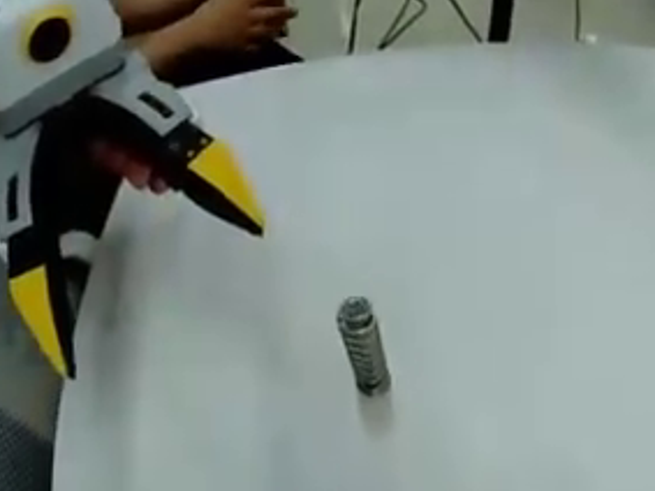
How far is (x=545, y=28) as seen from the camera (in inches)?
87.71

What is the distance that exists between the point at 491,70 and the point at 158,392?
0.408 meters

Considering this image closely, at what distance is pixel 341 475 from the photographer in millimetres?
196

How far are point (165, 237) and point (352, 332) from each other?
20.0 cm

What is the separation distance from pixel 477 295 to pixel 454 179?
106 mm

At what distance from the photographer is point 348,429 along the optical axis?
212 mm

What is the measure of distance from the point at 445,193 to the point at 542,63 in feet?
0.826

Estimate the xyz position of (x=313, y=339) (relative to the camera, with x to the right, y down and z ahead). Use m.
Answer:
(-0.008, 0.048, 0.253)

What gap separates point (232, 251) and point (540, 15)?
271.9 centimetres

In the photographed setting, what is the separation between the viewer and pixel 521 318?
9.35 inches

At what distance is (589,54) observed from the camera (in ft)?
1.548

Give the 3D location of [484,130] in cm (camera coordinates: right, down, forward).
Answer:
(12.0, -9.4, 37.0)

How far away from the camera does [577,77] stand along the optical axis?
430 millimetres

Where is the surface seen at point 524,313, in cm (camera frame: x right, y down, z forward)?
(10.2, 3.5, 23.9)

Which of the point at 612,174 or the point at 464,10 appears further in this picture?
the point at 464,10

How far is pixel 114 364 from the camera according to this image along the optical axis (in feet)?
0.877

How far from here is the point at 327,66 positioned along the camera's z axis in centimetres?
50.2

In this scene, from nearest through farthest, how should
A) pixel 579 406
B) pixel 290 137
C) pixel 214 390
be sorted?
1. pixel 579 406
2. pixel 214 390
3. pixel 290 137

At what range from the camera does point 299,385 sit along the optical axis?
0.769 ft

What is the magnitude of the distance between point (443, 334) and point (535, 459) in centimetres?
8.0

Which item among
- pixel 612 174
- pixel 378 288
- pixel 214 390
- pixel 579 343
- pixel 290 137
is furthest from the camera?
pixel 290 137

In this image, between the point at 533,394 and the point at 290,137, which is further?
the point at 290,137
